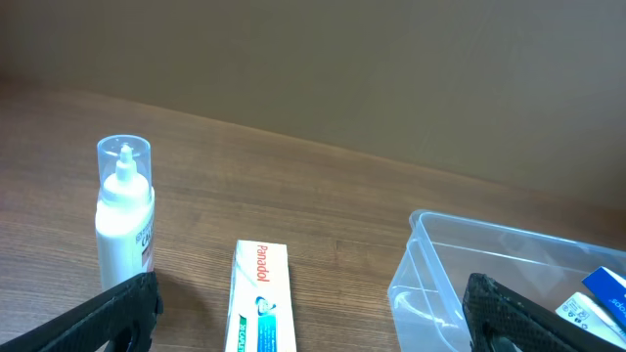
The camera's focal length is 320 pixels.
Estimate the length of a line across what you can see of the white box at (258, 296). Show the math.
Real size: about 4.9 cm
Edge pixels: (230, 296), (290, 296)
Apparent size = 290 - 230 = 60 px
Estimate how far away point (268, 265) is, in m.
0.29
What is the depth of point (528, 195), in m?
0.68
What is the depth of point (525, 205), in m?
0.62
